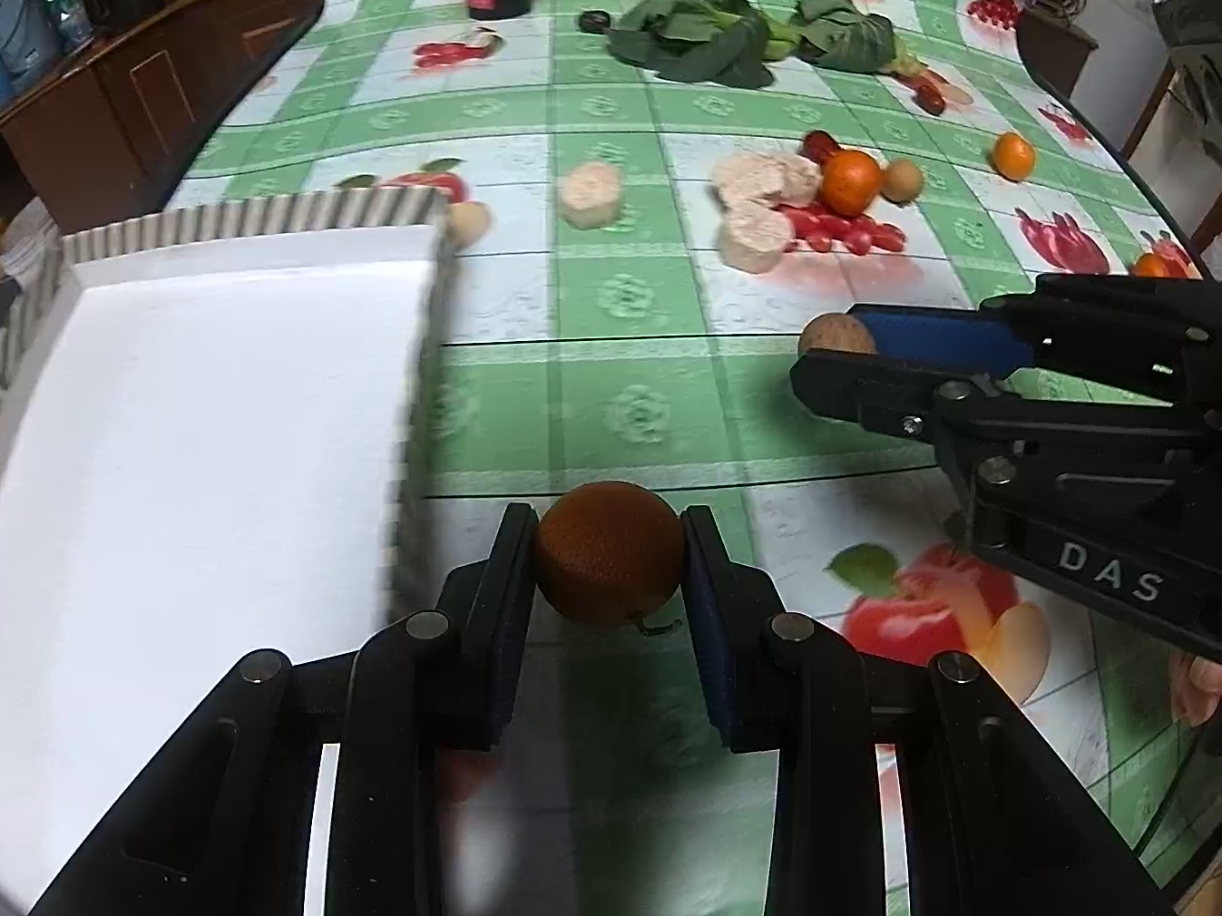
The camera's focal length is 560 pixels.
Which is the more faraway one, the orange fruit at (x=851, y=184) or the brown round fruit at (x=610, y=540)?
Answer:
orange fruit
